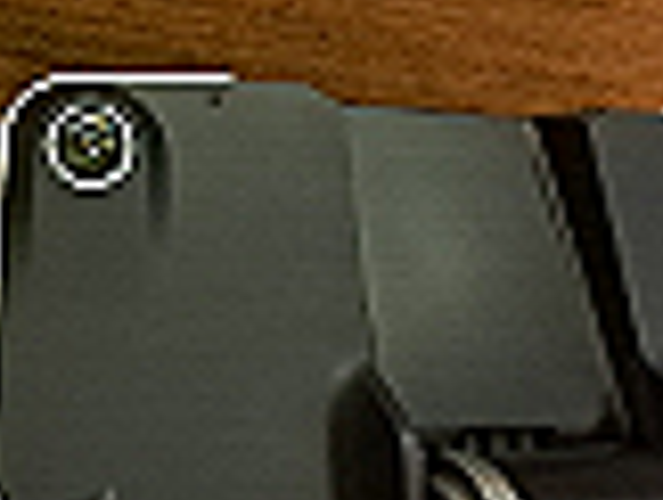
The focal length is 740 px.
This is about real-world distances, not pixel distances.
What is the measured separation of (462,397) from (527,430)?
4.9 centimetres

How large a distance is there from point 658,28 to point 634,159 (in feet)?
1.569

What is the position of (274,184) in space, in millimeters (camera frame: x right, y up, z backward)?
(-37, 41, -467)

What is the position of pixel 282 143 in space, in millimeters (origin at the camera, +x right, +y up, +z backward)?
(-32, 69, -476)

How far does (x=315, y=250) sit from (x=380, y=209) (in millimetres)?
66

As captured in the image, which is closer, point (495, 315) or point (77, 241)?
point (77, 241)

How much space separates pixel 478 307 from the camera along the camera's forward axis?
520 mm

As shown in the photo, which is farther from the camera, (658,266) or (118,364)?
(658,266)

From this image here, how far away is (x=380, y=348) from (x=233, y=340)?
10.0 cm

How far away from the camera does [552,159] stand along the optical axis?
0.580 m

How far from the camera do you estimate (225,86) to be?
472 mm

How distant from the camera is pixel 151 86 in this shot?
453mm

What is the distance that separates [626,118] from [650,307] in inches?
5.45

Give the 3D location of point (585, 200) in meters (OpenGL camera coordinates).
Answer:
(0.178, 0.036, -0.563)

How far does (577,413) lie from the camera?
1.764ft

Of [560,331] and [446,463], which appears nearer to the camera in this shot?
[446,463]

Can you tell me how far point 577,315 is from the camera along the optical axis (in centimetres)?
55.2

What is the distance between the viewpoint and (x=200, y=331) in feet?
1.413

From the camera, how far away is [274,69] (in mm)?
584

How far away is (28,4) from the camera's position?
68.6cm

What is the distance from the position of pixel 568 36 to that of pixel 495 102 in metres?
0.141
